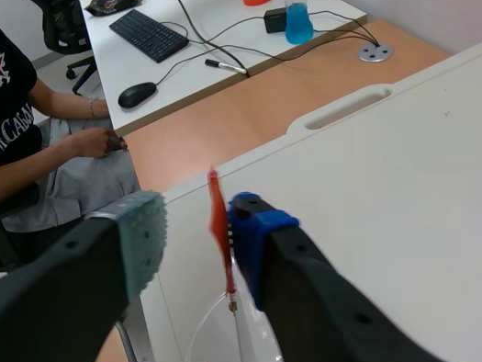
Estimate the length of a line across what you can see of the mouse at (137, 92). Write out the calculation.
Physical size ~ 10.2 cm
Edges: (119, 105), (153, 83)
Apparent size = sqrt((153 - 119)**2 + (105 - 83)**2) = 40 px
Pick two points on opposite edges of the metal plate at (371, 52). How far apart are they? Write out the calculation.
Physical size ~ 7.1 cm
Edges: (359, 52), (393, 52)
Apparent size = 393 - 359 = 34 px
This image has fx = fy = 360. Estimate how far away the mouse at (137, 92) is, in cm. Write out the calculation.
Distance = focal length * physical size / apparent size = 360 * 10.2 / 40 = 91.8 cm
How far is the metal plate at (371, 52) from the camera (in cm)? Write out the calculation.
Distance = focal length * physical size / apparent size = 360 * 7.1 / 34 = 75.2 cm
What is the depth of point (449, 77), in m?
0.383
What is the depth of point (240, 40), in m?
0.953
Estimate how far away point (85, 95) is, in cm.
238.1
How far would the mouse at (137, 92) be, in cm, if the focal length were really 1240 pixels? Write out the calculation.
Distance = focal length * physical size / apparent size = 1240 * 10.2 / 40 = 316.2 cm
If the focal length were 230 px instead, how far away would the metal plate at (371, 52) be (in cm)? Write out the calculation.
Distance = focal length * physical size / apparent size = 230 * 7.1 / 34 = 48.0 cm
